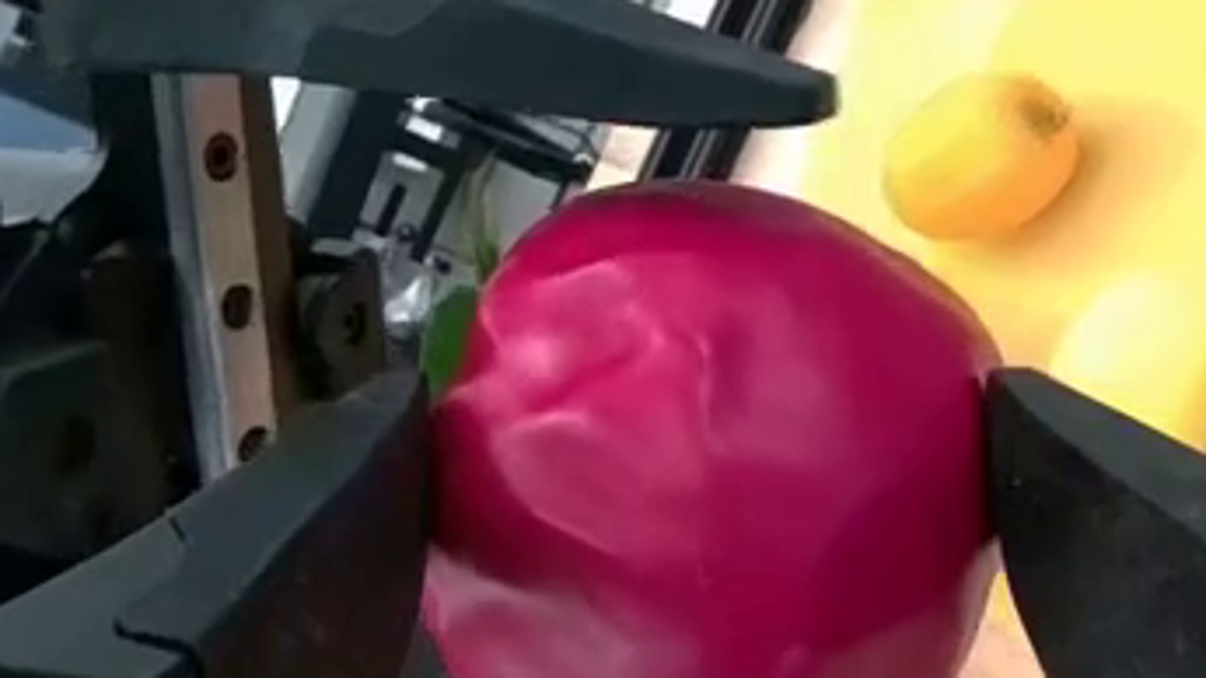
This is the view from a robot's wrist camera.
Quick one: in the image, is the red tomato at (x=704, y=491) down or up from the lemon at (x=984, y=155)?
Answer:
down
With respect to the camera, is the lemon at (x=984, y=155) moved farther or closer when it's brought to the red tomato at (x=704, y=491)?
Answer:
closer
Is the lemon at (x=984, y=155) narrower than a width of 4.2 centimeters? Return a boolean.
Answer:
false
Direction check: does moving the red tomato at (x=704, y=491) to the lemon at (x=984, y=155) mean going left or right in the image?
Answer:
right
